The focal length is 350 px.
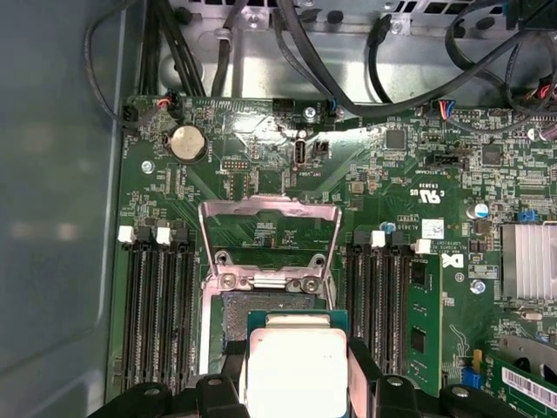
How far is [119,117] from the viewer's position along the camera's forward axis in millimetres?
183

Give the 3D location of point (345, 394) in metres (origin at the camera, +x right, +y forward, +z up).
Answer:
(0.028, 0.141, -0.074)

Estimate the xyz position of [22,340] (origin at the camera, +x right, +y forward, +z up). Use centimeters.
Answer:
(-9.7, 13.1, -4.9)

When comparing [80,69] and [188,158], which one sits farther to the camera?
[188,158]

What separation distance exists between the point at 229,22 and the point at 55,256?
17.2cm

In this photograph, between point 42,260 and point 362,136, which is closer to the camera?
point 42,260

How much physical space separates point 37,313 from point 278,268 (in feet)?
0.374

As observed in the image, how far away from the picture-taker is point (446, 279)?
19.9 cm

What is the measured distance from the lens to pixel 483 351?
0.196m

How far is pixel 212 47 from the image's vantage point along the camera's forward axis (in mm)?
227

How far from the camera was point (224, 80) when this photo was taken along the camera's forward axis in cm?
22.4

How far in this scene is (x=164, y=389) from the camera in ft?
0.339

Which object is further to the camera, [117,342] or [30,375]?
[117,342]

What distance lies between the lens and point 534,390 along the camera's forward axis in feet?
0.488

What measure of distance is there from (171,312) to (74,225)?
70 millimetres

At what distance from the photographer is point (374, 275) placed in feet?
0.638

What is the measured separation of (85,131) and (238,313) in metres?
0.123
